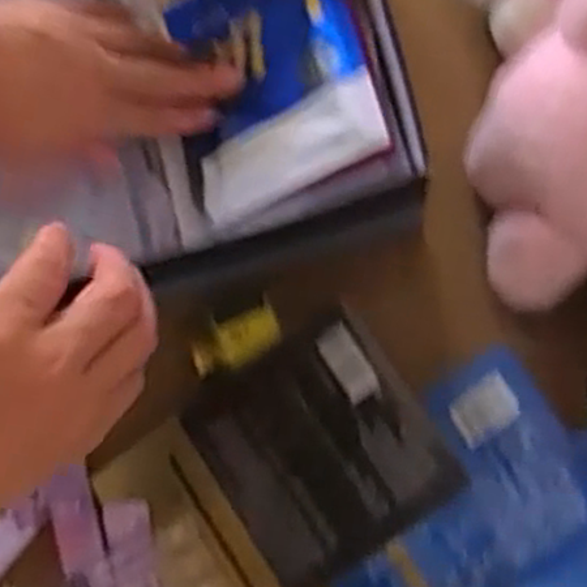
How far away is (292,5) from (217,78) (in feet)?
0.195

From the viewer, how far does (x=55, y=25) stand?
516 millimetres

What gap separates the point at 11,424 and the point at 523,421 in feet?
0.850

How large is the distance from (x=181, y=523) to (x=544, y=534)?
19.6 cm

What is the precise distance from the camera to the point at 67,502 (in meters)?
0.553

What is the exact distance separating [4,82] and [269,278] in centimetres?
17.0

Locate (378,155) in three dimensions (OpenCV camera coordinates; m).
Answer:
(0.045, -0.072, 0.517)

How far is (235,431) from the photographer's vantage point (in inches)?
21.05

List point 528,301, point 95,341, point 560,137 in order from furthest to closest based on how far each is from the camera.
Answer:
1. point 528,301
2. point 560,137
3. point 95,341

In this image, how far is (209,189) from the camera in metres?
0.570

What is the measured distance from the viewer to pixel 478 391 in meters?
0.511

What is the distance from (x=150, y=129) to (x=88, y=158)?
0.130 ft

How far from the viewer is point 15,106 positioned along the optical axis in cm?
50.8

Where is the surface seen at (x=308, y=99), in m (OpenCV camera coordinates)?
(0.009, -0.106, 0.545)

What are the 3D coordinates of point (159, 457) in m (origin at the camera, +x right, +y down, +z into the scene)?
(-0.074, 0.091, 0.546)

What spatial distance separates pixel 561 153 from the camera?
47.4cm

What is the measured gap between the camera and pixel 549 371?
56.5cm

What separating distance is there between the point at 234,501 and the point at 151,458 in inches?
2.15

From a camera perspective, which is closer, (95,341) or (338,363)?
(95,341)

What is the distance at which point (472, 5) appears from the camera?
58.1 cm

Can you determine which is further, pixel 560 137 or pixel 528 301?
pixel 528 301

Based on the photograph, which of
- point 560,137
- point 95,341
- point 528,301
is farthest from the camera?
point 528,301
